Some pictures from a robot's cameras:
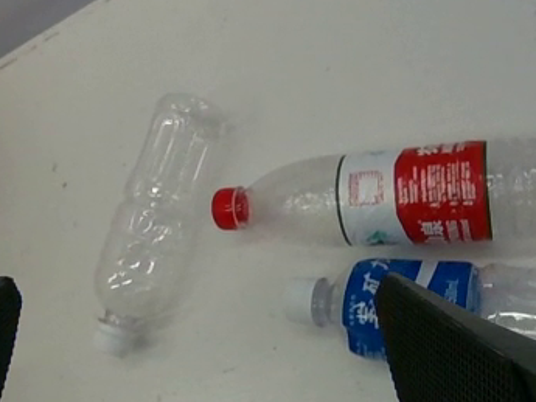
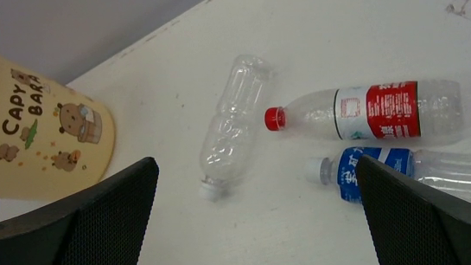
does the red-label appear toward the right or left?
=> right
